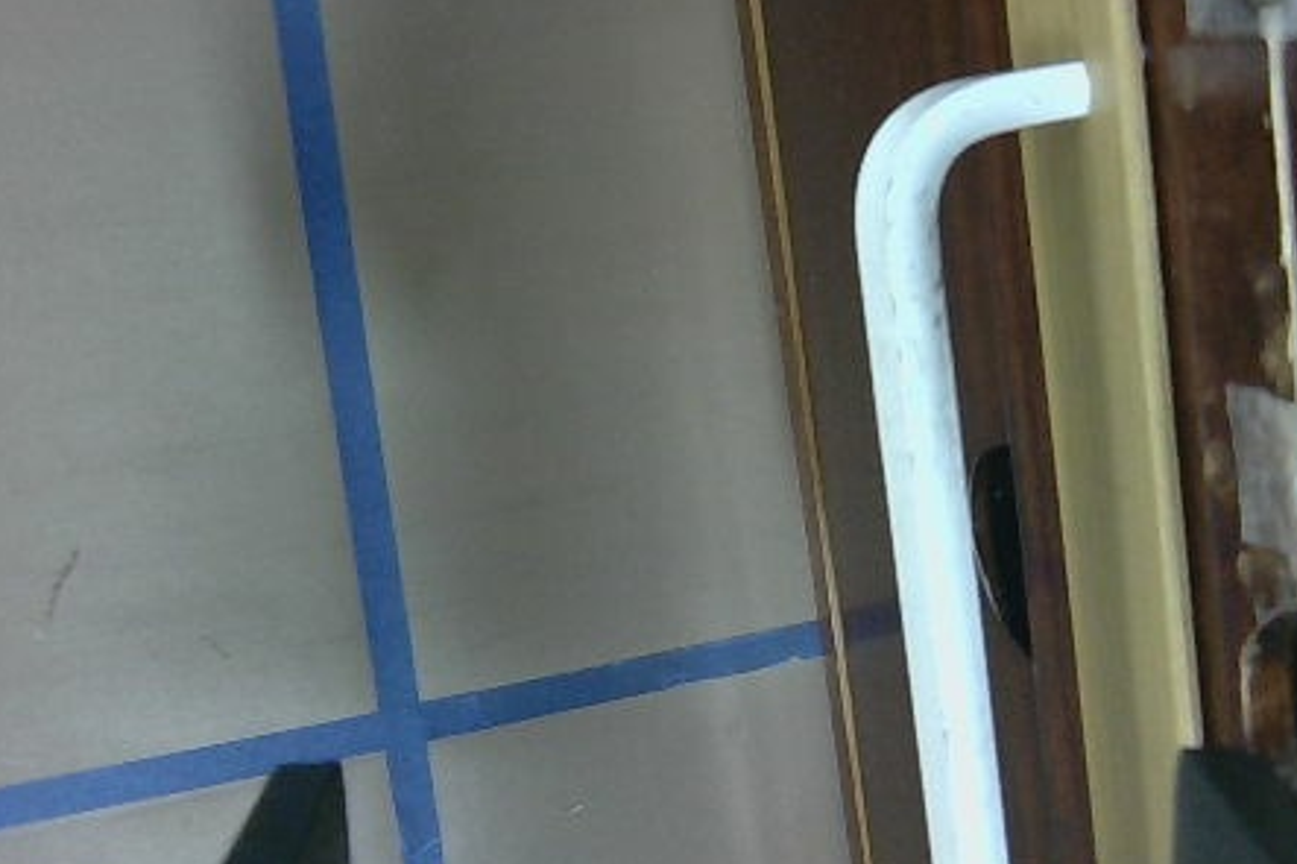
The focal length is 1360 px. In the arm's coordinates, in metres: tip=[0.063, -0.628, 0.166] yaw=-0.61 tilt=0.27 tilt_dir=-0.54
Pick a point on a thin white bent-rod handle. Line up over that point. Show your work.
Thin white bent-rod handle: pixel (914, 557)
Where the gripper would land: (510, 473)
Gap right in the image ≈ 0.033 m
Gap up in the image ≈ 0.018 m, ignoring height (the point only appears below the landing spot because of the viewpoint)
Image right, in the arm's axes = (cos(yaw), sin(yaw)) = (cos(-0.61), sin(-0.61)) = (0.820, -0.573)
Image up, in the arm's axes = (-sin(yaw), cos(yaw)) = (0.573, 0.820)
Move = gap right × image right + gap up × image up = 0.033 × (0.820, -0.573) + 0.018 × (0.573, 0.820) = (0.037, -0.004) m
New position = tip + move = (0.063, -0.628) + (0.037, -0.004) = (0.100, -0.632) m
Length of the move = √(0.037² + (-0.004)²) = 0.037 m
Already lined up (within 0.02 m)? 0.037 ≥ 0.02, so no
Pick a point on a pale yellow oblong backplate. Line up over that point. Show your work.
Pale yellow oblong backplate: pixel (1114, 323)
Where the gripper would land: (510, 473)
Gap right in the image ≈ 0.060 m
Gap up in the image ≈ 0.050 m
Image right, in the arm's axes = (cos(yaw), sin(yaw)) = (cos(-0.61), sin(-0.61)) = (0.820, -0.573)
Image up, in the arm's axes = (-sin(yaw), cos(yaw)) = (0.573, 0.820)
Move = gap right × image right + gap up × image up = 0.060 × (0.820, -0.573) + 0.050 × (0.573, 0.820) = (0.078, 0.007) m
New position = tip + move = (0.063, -0.628) + (0.078, 0.007) = (0.141, -0.621) m
Length of the move = √(0.078² + 0.007²) = 0.078 m
Already lined up (within 0.02 m)? 0.078 ≥ 0.02, so no
